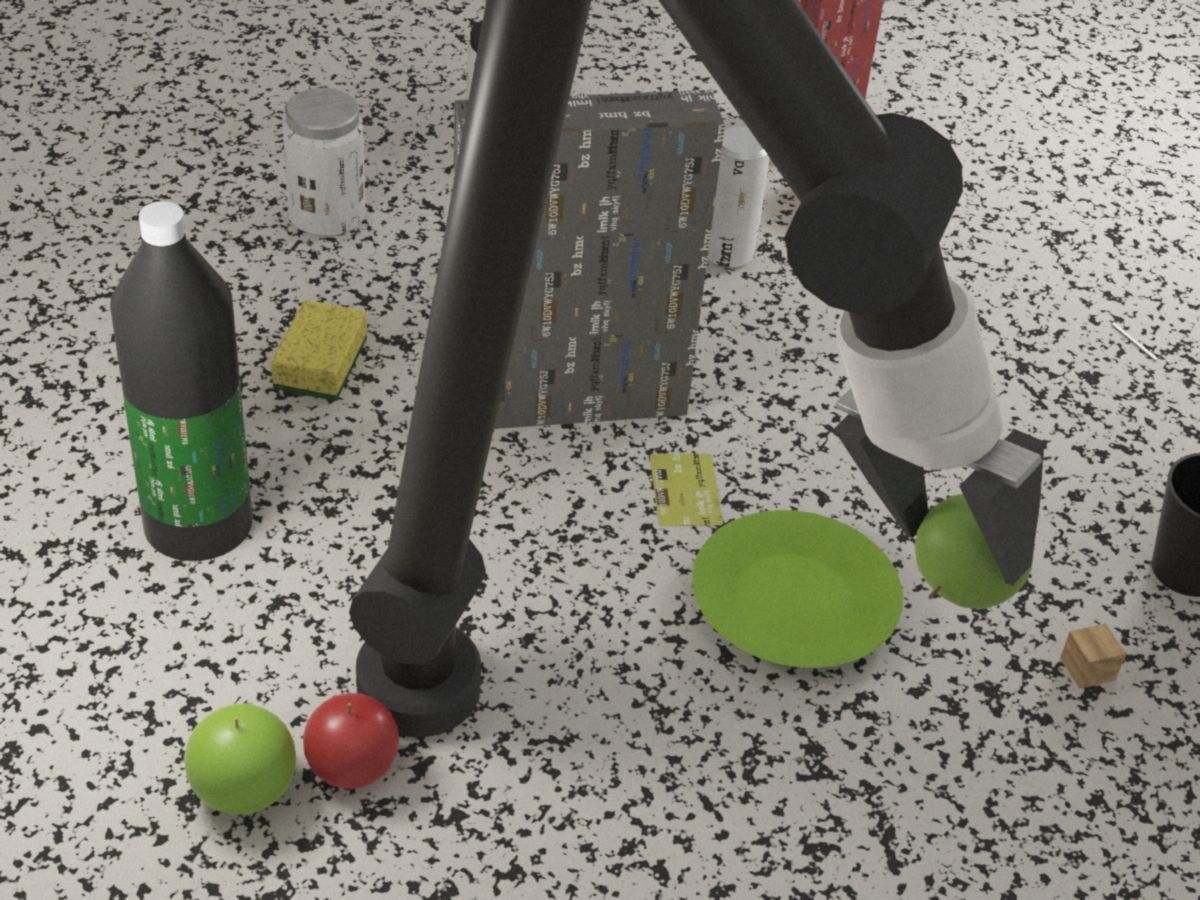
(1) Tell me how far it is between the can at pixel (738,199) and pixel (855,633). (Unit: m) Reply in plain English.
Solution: It comes to 0.48 m.
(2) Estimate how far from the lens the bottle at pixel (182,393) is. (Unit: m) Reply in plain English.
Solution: About 1.38 m from the camera.
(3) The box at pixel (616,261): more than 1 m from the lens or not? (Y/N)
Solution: Y
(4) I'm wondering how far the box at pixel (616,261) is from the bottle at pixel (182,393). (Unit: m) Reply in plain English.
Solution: Approximately 0.37 m.
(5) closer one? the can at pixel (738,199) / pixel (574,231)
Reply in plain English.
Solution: Should be pixel (574,231).
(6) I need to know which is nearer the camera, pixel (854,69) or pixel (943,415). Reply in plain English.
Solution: Pretty sure it's pixel (943,415).
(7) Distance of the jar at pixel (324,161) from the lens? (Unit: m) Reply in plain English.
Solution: The depth is 1.75 m.
